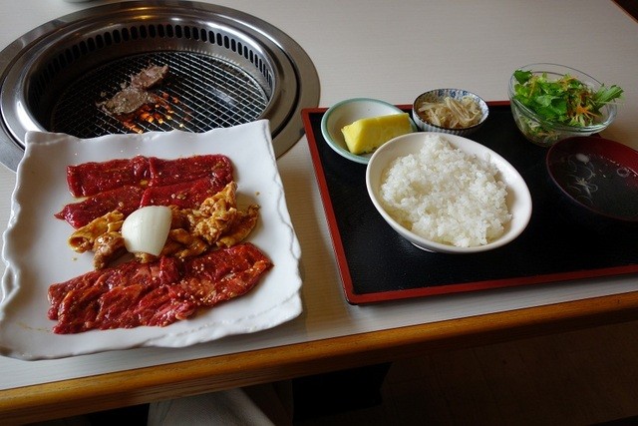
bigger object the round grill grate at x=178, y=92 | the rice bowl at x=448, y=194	the round grill grate
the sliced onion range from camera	49.3 centimetres
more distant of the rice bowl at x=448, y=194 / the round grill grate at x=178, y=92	the round grill grate
